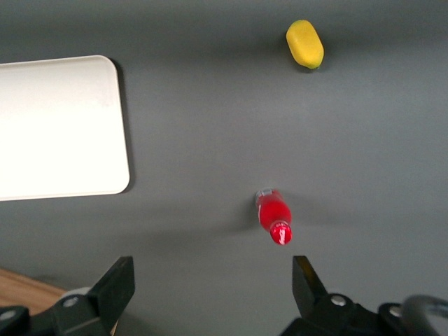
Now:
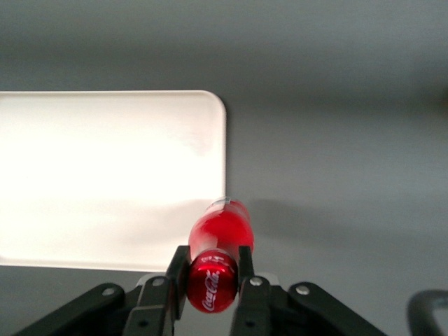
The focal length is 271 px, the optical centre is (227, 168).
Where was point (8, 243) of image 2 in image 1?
out of view
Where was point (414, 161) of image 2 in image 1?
[261, 96]
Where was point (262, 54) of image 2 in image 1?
[140, 25]
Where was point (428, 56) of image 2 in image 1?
[262, 15]
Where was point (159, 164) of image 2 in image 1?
[75, 116]
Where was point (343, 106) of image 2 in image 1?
[204, 59]
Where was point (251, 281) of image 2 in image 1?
on the gripper
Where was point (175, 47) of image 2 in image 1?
[75, 25]
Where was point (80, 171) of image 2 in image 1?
[18, 128]
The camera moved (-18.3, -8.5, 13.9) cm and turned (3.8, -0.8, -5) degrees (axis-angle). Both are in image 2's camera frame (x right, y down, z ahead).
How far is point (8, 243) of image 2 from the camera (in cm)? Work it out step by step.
Same point in image 1: out of view, so can't triangulate
Estimated depth ≈ 42.1 cm
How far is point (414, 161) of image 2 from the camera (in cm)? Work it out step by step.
Same point in image 1: (261, 96)
Lens distortion: small
Without the rotation = (261, 96) rotated by (-3.8, 0.8, 5) degrees = (270, 118)
Parallax in x = 270 - 414 = -144 px
Pixels from centre = 270 - 227 = 43 px
Depth = (focal length * move right - pixels from centre * move ahead) / parallax = (271 * (-18.3) - 43 * 13.9) / (-144) = (-4959.3 - 597.7) / (-144) = -5557 / (-144) = 38.6 cm
